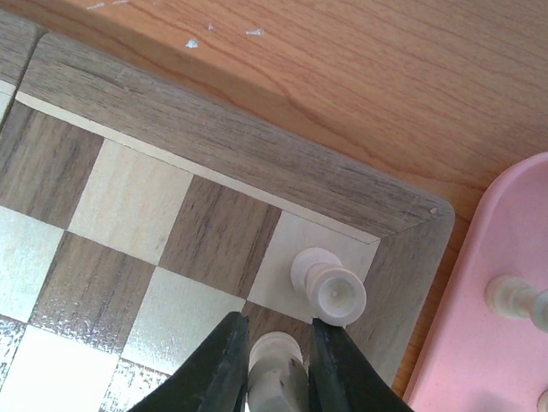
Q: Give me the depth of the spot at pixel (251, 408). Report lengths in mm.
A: The depth is 77 mm.
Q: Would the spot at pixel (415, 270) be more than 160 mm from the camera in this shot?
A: Nope.
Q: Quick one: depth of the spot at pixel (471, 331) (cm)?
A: It's 13.6 cm away.
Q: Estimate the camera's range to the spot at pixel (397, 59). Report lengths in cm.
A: It's roughly 13.8 cm from the lens.
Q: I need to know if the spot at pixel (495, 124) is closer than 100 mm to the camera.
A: Nope.
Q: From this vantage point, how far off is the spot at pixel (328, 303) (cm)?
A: Somewhere near 8.1 cm.
